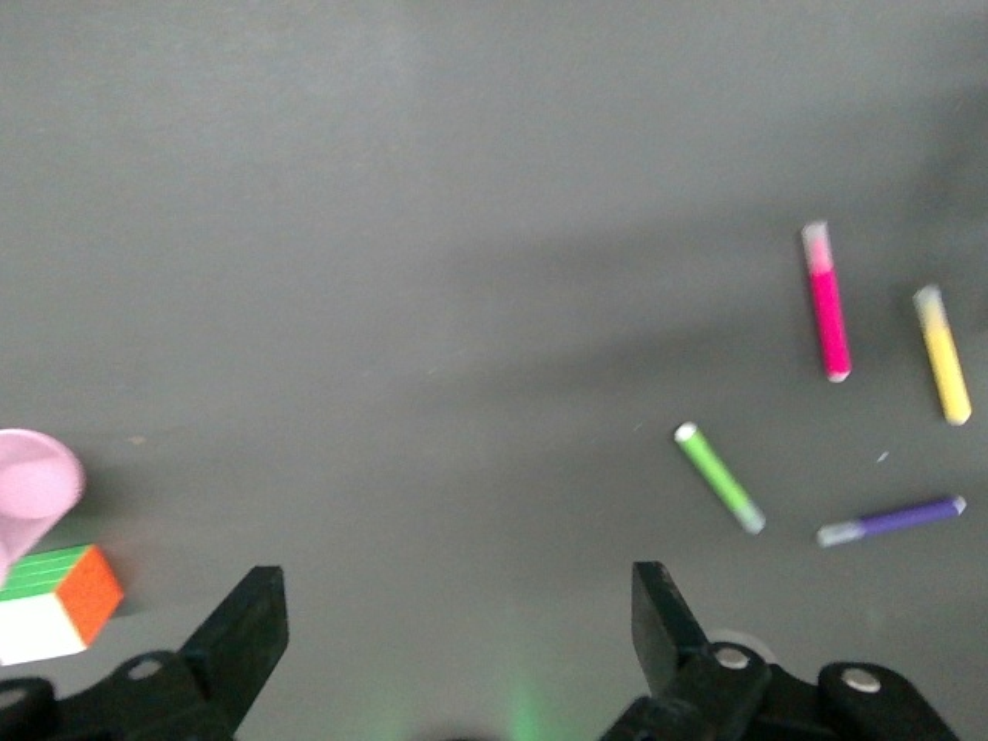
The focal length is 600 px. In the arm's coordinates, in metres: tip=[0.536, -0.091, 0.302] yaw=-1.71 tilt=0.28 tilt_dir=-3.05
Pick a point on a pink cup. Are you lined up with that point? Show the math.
Pink cup: pixel (42, 477)
Where the gripper would land: (456, 316)
Gap right in the image ≈ -0.312 m
Gap up in the image ≈ -0.101 m
Image right, in the arm's axes = (cos(yaw), sin(yaw)) = (cos(-1.71), sin(-1.71)) = (-0.139, -0.990)
Image up, in the arm's axes = (-sin(yaw), cos(yaw)) = (0.990, -0.139)
Move = gap right · image right + gap up · image up = -0.312 · (-0.139, -0.990) + (-0.101) · (0.990, -0.139) = (-0.057, 0.323) m
Goal = tip + move = (0.536, -0.091) + (-0.057, 0.323) = (0.479, 0.232) m
Length of the move = √((-0.057)² + 0.323²) = 0.328 m
Lined up (within 0.02 m)? 0.328 ≥ 0.02, so no
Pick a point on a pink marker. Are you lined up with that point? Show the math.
Pink marker: pixel (825, 292)
Where the gripper would land: (456, 316)
Gap right in the image ≈ 0.283 m
Gap up in the image ≈ 0.010 m
Image right, in the arm's axes = (cos(yaw), sin(yaw)) = (cos(-1.71), sin(-1.71)) = (-0.139, -0.990)
Image up, in the arm's axes = (-sin(yaw), cos(yaw)) = (0.990, -0.139)
Move = gap right · image right + gap up · image up = 0.283 · (-0.139, -0.990) + 0.010 · (0.990, -0.139) = (-0.029, -0.282) m
Goal = tip + move = (0.536, -0.091) + (-0.029, -0.282) = (0.507, -0.373) m
Length of the move = √((-0.029)² + (-0.282)²) = 0.283 m
Lined up (within 0.02 m)? 0.283 ≥ 0.02, so no
